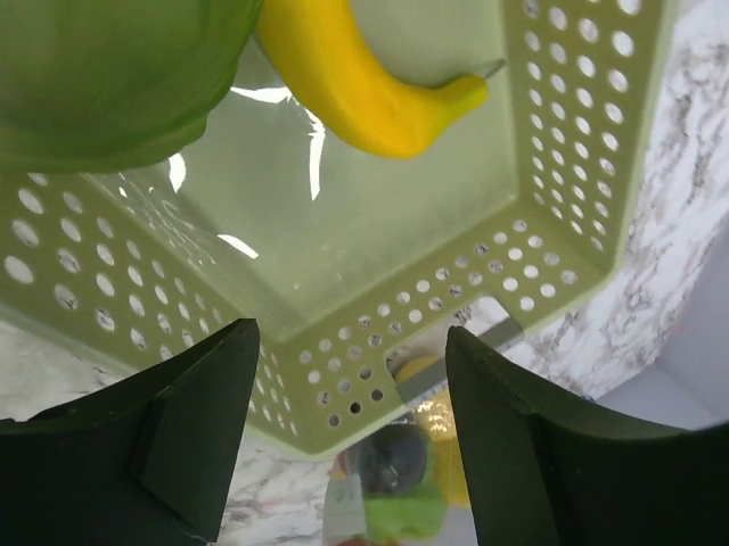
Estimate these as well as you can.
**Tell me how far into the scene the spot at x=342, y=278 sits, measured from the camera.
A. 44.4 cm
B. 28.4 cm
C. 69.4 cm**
B

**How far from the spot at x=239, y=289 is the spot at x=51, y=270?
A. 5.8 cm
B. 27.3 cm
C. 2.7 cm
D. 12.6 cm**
D

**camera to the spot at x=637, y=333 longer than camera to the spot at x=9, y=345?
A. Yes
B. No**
A

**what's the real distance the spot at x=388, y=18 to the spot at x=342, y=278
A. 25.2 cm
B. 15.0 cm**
B

